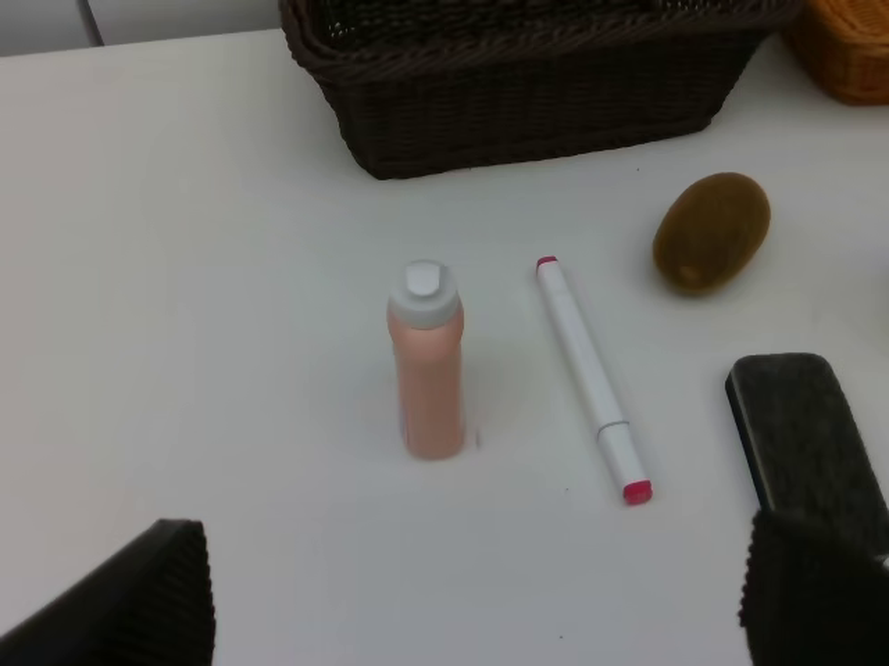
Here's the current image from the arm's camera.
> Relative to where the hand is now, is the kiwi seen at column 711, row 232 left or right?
right
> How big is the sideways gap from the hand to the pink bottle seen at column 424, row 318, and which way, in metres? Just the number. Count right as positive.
-0.014
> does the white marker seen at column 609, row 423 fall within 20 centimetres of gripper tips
No.
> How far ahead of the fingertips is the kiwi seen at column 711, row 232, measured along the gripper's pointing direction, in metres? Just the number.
0.345
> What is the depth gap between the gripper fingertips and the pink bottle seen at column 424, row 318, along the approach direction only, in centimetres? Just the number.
22.2
